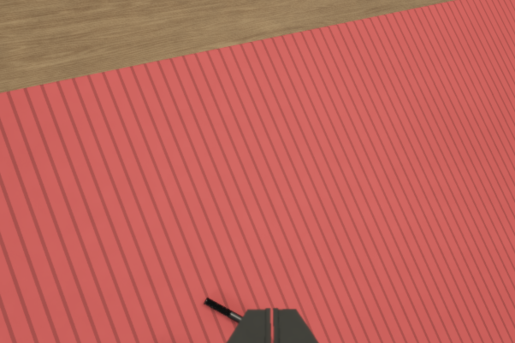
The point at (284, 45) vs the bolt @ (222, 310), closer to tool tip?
bolt @ (222, 310)
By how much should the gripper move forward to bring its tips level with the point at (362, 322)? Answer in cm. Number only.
9.6
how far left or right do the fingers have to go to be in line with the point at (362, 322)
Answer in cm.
6.8 right
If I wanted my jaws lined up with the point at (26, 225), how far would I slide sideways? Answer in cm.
14.4 left
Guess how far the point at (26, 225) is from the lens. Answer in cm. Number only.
17.9
